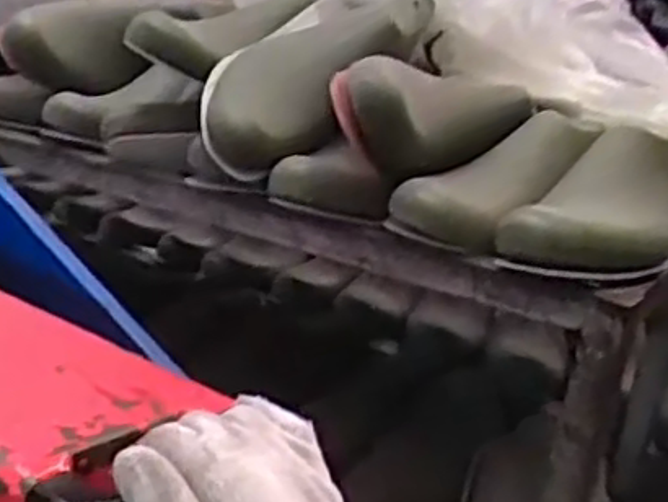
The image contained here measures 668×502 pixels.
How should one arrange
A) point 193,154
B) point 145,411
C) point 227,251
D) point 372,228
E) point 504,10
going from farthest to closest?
point 227,251
point 504,10
point 193,154
point 372,228
point 145,411

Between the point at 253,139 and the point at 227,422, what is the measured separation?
11.23 inches

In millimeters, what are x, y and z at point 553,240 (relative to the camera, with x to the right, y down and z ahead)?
(136, -6, 646)

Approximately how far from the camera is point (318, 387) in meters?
1.052

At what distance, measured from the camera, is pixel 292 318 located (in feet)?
3.718

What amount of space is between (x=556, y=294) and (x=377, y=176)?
0.478 feet

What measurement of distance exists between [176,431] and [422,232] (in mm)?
287

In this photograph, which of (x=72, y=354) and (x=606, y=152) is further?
(x=606, y=152)

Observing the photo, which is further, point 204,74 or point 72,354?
point 204,74

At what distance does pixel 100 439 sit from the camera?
1.633ft

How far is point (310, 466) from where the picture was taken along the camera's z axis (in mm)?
504

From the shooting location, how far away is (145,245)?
1271 millimetres

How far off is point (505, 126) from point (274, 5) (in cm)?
26.2

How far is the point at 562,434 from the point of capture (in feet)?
2.279

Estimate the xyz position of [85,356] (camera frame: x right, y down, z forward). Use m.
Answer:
(-0.152, 0.064, 0.600)

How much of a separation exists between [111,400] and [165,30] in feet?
1.210

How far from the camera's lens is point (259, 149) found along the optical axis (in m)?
0.736

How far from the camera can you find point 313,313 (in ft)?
3.756

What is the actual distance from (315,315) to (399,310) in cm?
9.8

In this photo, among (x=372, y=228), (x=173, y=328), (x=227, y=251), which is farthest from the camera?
(x=227, y=251)

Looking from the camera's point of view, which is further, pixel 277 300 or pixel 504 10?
pixel 277 300

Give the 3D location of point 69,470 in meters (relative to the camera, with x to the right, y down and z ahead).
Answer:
(-0.130, 0.108, 0.479)

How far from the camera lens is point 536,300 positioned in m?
0.683
